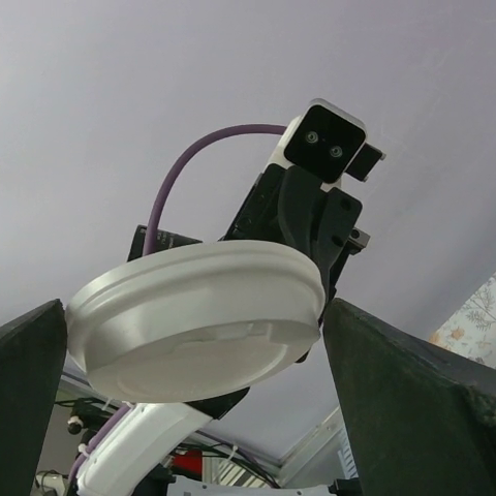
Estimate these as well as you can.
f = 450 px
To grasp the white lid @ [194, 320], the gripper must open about 8.6 centimeters.
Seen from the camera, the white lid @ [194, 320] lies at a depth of 12.9 centimeters.
